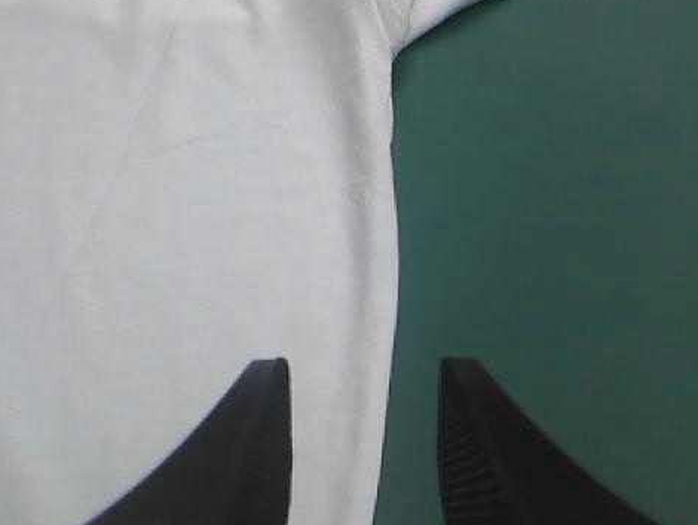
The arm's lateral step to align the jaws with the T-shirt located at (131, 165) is 0.121 m to the left.
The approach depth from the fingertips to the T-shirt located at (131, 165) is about 0.276 m.
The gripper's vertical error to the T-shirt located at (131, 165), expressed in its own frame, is 0.040 m down.
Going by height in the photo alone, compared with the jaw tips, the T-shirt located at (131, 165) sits higher.
